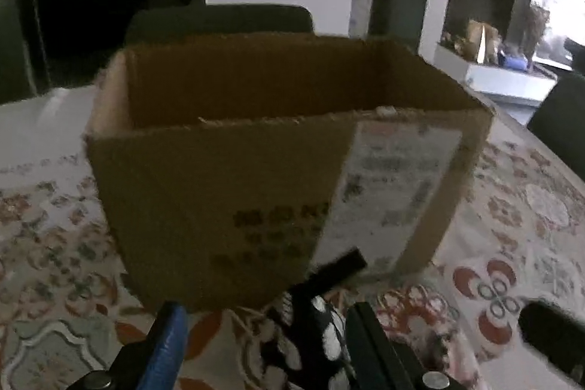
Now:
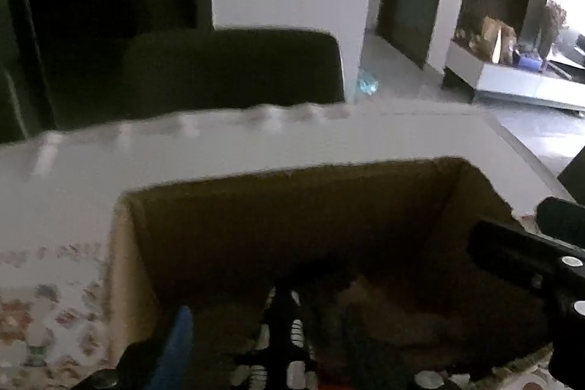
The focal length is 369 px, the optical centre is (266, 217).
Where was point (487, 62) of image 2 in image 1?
[473, 62]
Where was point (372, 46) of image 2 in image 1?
hidden
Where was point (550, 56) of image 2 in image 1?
[536, 57]
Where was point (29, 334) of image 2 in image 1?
[24, 215]
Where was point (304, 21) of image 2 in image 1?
hidden
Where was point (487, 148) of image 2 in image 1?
hidden
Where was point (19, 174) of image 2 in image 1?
[26, 119]
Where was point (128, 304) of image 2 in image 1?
[116, 100]
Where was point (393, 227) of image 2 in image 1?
[336, 98]
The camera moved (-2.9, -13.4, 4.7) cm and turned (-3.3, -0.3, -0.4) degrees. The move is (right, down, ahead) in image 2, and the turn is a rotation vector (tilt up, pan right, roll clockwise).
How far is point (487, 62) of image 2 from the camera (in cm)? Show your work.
In image 1: (473, 62)
Lens distortion: too large to triangulate
Estimated depth ≈ 187.6 cm
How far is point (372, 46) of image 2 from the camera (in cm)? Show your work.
In image 1: hidden, so can't triangulate
Estimated depth ≈ 293.6 cm
